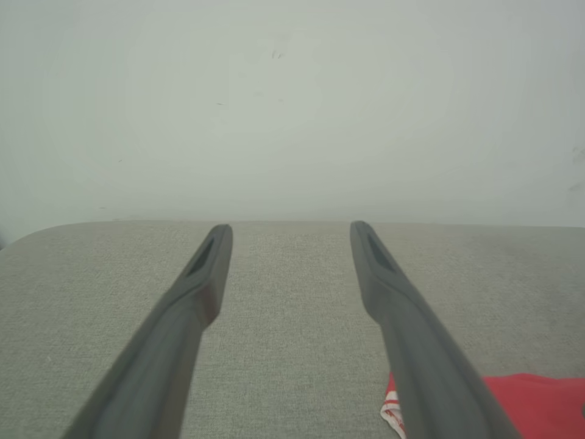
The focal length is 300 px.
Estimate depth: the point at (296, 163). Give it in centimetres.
63.8 cm.
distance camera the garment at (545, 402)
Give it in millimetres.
227 mm.
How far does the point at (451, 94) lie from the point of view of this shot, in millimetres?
580 mm.
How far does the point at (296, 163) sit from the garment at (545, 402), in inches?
20.8 in.
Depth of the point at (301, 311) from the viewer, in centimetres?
31.8 cm.
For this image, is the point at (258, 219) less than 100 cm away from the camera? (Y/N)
Y.
